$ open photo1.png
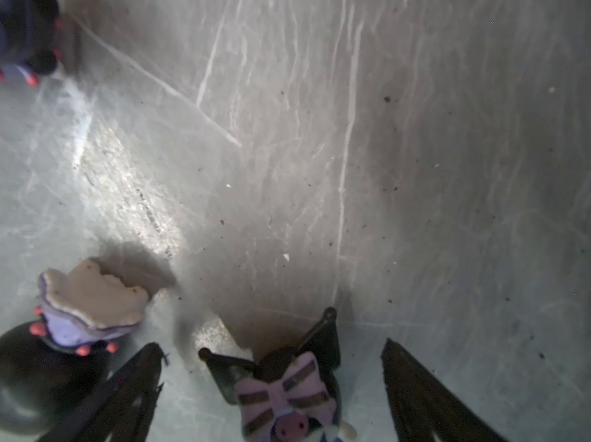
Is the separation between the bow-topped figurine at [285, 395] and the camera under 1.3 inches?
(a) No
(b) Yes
a

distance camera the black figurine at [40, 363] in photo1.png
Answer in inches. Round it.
3 inches

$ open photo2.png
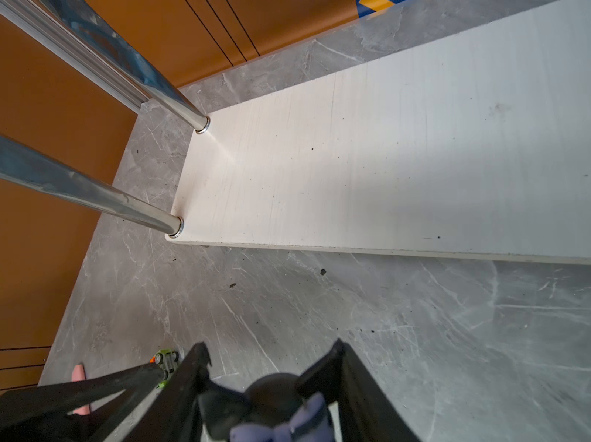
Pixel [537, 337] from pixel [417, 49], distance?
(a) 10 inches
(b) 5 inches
a

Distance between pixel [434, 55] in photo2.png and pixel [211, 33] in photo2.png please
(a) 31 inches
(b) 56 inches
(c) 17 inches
c

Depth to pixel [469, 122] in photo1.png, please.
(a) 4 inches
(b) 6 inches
a

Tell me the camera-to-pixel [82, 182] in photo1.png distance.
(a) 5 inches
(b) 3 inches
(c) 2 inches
b

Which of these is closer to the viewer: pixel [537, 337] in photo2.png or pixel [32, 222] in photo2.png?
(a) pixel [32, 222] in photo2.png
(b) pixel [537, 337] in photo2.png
b

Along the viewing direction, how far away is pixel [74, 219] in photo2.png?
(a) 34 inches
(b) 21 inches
b

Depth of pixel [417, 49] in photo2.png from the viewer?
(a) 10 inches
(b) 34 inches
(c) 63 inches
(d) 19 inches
a

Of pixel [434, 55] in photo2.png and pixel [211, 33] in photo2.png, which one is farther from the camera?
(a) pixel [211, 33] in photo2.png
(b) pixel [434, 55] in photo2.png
a

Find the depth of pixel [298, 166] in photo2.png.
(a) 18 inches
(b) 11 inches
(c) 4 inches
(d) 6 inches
b

